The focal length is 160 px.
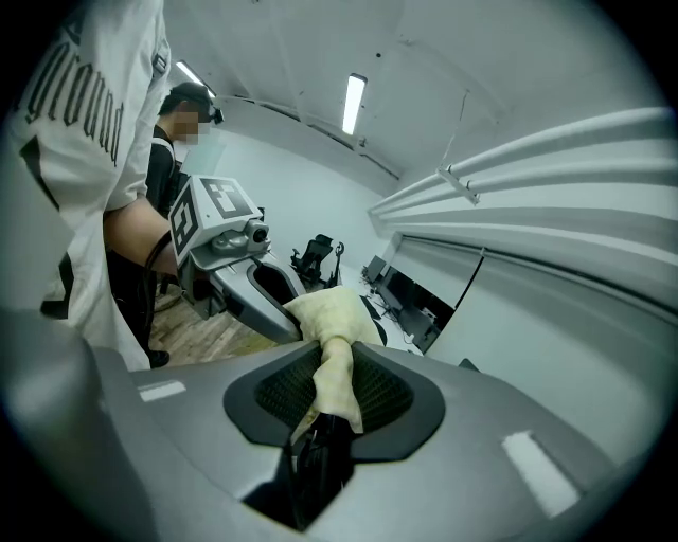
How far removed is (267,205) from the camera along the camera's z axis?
3115 mm

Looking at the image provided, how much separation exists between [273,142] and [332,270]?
3199 mm

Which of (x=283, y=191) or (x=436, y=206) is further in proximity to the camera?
(x=283, y=191)

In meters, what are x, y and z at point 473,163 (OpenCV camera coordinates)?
(0.751, -0.599, 0.652)

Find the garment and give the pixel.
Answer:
(331, 312)

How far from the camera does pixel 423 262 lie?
1951 mm

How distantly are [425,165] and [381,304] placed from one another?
2491 millimetres

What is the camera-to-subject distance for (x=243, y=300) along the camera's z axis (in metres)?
0.120

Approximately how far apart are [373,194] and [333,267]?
186.4 cm

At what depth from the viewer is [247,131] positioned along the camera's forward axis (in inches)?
106.53

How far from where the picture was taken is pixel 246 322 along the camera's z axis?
12.7 cm

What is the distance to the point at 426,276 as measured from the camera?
179.5 centimetres

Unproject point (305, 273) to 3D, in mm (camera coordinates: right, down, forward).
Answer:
(-644, 84, 2939)

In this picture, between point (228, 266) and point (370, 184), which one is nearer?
point (228, 266)

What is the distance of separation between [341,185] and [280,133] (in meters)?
1.887

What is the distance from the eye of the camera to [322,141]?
2.993 m

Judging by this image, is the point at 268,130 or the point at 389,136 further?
the point at 268,130

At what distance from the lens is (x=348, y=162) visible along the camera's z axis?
10.323 ft
